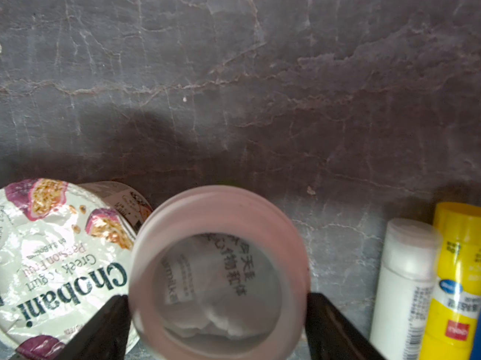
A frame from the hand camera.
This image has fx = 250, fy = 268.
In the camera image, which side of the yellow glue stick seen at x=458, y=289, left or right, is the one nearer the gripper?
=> left
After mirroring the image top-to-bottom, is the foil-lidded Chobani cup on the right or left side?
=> left
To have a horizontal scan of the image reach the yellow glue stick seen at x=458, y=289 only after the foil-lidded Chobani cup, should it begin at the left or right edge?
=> left
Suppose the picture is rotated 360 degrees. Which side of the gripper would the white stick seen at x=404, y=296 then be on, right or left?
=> right
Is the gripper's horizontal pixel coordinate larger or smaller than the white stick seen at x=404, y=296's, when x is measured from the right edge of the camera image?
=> larger
